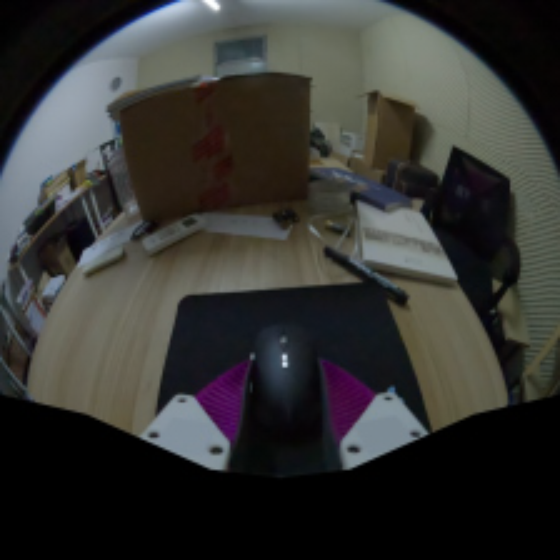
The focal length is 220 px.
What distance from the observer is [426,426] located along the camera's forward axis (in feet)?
0.439

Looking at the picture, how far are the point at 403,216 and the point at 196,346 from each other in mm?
462

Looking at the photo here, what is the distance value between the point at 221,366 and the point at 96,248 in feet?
1.581

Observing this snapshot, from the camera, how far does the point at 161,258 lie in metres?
0.343

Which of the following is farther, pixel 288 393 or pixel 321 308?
pixel 321 308

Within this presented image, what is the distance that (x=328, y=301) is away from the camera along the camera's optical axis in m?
0.254

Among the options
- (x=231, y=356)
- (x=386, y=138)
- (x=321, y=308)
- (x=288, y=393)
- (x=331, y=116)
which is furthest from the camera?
(x=331, y=116)

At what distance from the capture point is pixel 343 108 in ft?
7.975

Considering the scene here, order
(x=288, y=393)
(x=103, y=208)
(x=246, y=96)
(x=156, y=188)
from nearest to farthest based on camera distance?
1. (x=288, y=393)
2. (x=246, y=96)
3. (x=156, y=188)
4. (x=103, y=208)

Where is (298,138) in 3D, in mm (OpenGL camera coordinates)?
(38, 292, -385)

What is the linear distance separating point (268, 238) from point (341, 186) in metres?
0.223

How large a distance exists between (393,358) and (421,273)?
157mm

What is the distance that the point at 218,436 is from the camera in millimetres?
67

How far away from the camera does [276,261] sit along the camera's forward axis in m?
0.325

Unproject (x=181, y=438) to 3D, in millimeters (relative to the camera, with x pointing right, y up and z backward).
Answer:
(-39, -63, -61)

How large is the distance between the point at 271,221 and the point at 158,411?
37.0 centimetres

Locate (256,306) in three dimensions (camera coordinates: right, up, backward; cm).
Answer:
(-2.8, -3.1, -25.0)

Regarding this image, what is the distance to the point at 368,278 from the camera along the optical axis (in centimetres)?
27.9

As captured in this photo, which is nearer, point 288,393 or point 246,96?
point 288,393

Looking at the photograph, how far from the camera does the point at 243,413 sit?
86 mm

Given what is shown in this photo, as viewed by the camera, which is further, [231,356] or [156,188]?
[156,188]

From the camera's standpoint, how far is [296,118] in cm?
35.1

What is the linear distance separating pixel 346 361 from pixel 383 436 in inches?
5.47
